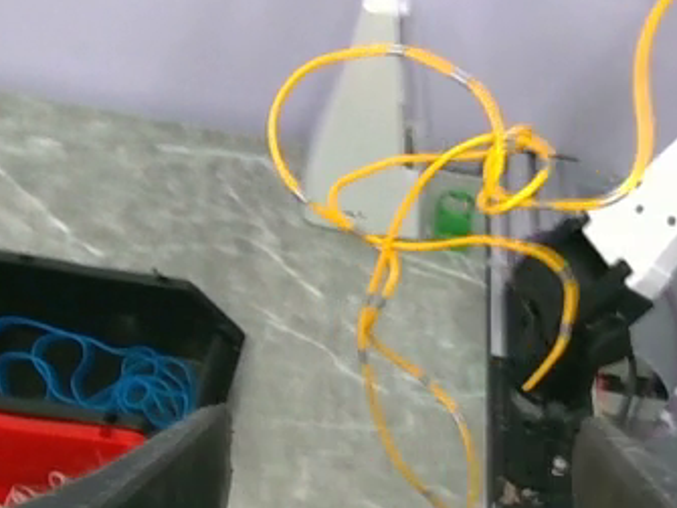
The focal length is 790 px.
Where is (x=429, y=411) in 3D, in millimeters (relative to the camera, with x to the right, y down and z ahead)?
(69, 119, 585)

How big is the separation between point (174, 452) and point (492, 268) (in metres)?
0.60

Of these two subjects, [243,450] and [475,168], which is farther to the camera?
[475,168]

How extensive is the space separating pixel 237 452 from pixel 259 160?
0.31 metres

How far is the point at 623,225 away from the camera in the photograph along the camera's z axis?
1.609 ft

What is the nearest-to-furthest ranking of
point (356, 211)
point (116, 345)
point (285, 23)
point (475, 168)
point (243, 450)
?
point (243, 450) → point (116, 345) → point (356, 211) → point (285, 23) → point (475, 168)

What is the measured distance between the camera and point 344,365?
608 millimetres

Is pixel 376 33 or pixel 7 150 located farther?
pixel 7 150

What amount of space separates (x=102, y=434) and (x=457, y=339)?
0.963 ft

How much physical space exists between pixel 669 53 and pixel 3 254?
1.915ft

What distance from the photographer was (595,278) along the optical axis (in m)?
0.49

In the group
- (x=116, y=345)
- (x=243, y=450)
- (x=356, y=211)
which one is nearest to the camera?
(x=243, y=450)

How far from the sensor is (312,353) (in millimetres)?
614

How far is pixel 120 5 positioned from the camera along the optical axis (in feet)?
2.49

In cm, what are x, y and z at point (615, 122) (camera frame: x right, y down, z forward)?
(27.6, -13.1, 77.8)

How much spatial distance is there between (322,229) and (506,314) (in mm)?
178

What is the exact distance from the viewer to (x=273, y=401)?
0.58m

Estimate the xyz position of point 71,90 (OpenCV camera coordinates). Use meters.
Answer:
(-0.258, -0.158, 0.829)

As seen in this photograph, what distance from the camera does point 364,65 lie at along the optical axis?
61.2 centimetres

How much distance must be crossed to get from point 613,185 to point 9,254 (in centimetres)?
56.3

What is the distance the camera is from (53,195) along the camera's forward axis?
70.2cm

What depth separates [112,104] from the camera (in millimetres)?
834

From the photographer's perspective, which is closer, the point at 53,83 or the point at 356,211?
the point at 356,211
